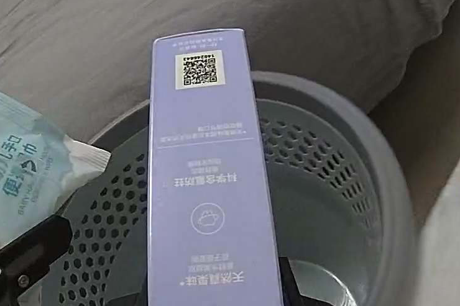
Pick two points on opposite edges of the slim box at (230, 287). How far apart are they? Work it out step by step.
True size ≈ 3.2 cm
Opposite edges: (148, 293), (280, 285)
Apparent size = sqrt((280 - 148)^2 + (293 - 285)^2) = 132 px
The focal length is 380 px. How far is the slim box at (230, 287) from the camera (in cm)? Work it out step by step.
Distance from the camera = focal length * true size / apparent size = 380 * 3.2 / 132 = 9.2 cm
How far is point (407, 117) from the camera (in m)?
0.743
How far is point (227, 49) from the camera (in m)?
0.120
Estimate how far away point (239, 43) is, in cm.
12.1
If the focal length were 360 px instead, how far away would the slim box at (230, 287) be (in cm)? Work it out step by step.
Distance from the camera = focal length * true size / apparent size = 360 * 3.2 / 132 = 8.7 cm
